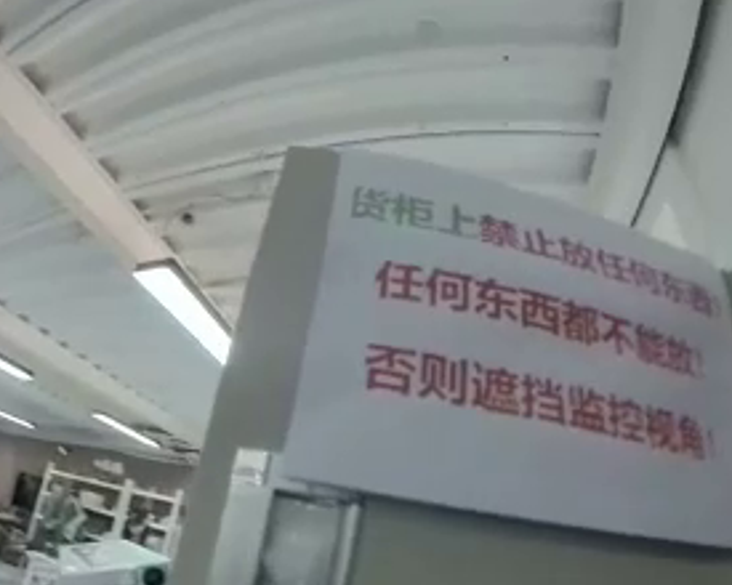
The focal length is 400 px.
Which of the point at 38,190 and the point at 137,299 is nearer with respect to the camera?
the point at 38,190

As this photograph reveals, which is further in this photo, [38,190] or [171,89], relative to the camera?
[38,190]

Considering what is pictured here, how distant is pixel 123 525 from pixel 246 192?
3.264 metres

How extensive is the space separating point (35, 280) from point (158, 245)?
3.759 feet

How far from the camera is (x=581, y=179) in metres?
1.405

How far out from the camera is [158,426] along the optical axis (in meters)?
3.246

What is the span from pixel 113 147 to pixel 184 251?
0.637m

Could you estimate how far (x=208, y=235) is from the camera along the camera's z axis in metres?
1.850

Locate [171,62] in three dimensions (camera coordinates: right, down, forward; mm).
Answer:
(-572, -771, 1198)

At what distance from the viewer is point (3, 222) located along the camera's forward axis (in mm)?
1711

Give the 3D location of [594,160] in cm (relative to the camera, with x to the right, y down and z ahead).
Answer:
(73.5, -45.3, 130.5)

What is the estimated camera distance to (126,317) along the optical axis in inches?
96.62

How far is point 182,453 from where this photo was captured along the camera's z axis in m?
3.376

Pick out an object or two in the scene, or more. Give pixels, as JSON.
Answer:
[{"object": "paper sign", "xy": [533, 365]}]

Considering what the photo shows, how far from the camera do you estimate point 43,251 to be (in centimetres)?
190.8

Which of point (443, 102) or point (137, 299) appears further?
point (137, 299)

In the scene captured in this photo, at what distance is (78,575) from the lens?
174 millimetres

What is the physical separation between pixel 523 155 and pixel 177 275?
129.6cm
